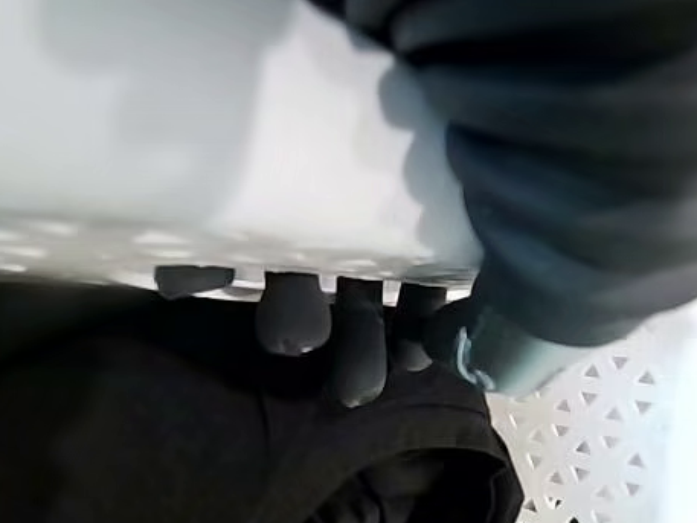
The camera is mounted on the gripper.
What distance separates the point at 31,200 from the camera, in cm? 5.3
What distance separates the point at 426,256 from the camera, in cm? 7.5
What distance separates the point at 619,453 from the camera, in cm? 18.2
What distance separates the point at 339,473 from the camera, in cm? 13.5
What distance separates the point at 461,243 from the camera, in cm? 7.4
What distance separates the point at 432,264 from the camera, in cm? 8.2
